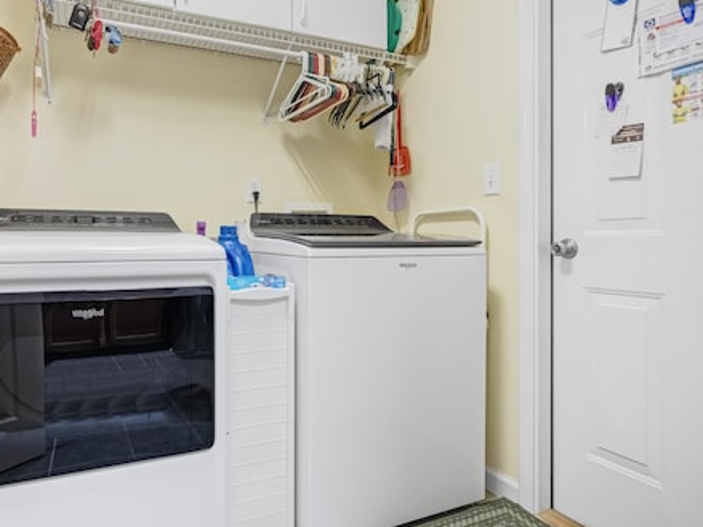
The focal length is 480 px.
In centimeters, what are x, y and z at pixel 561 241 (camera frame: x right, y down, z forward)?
(70, -8, 174)

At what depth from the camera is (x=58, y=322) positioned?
1.09 metres

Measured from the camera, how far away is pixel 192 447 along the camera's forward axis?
1248 millimetres

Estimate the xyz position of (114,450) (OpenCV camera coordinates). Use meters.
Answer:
(-0.60, 0.47, 1.16)

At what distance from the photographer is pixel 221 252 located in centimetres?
127

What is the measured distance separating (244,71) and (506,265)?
4.64ft

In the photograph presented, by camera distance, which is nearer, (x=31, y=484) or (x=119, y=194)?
(x=31, y=484)

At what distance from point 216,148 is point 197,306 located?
1067mm

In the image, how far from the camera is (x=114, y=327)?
1.16m

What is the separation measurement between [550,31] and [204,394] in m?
1.66

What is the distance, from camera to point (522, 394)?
178cm

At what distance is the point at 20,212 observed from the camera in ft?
4.91

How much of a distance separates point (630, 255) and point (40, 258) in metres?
1.64

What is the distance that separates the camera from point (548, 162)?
1.76 metres

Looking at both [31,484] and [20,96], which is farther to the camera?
[20,96]

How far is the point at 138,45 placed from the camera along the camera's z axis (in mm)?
1898

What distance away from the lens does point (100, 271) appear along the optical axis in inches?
43.3

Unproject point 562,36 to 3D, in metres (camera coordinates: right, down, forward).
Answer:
(0.71, -0.78, 1.73)

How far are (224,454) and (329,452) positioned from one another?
32 centimetres

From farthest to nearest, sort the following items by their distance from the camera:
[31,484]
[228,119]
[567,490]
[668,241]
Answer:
1. [228,119]
2. [567,490]
3. [668,241]
4. [31,484]

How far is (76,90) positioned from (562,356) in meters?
2.07

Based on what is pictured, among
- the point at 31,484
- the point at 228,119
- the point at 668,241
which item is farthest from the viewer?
the point at 228,119

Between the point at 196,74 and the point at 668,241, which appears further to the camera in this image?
the point at 196,74
